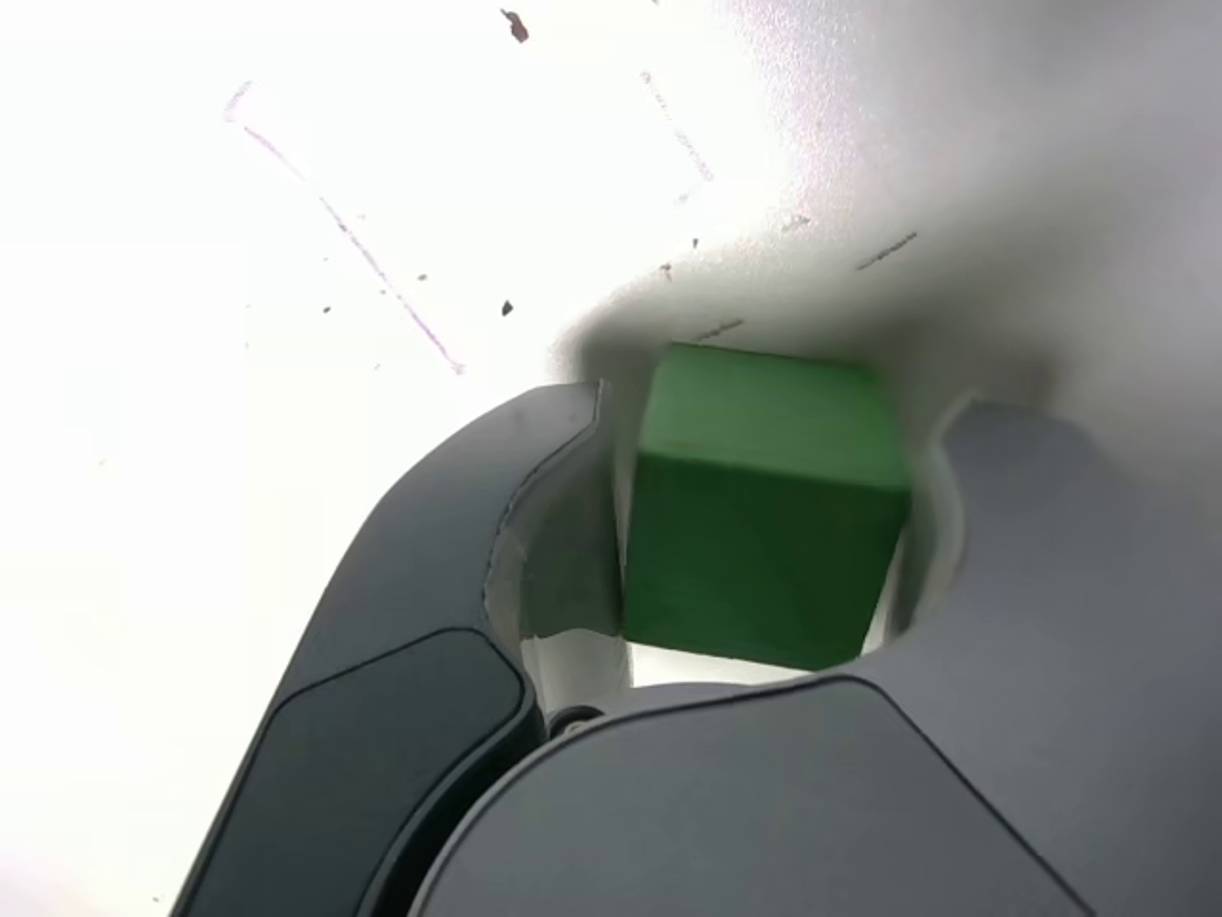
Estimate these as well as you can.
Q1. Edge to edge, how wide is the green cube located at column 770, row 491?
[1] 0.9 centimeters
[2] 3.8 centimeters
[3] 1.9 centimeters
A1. 2

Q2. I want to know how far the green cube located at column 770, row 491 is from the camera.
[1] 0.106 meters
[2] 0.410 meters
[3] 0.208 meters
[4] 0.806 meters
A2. 1

